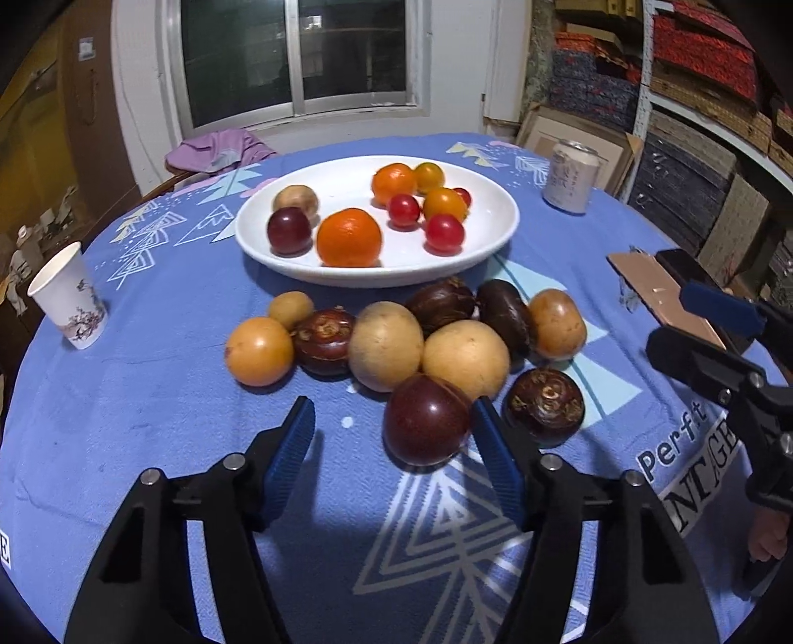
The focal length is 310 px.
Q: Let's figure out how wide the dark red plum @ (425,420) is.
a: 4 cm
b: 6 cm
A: a
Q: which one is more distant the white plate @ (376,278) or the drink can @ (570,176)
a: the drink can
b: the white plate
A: a
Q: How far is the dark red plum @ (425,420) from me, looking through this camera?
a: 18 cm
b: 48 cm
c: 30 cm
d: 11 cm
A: d
